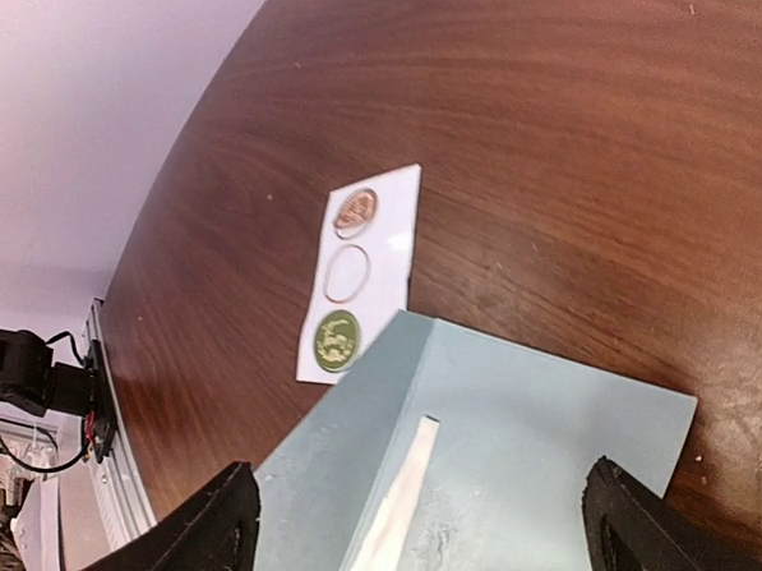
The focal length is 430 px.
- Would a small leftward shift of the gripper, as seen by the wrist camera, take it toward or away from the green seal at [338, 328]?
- toward
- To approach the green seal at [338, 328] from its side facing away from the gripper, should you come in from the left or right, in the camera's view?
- left
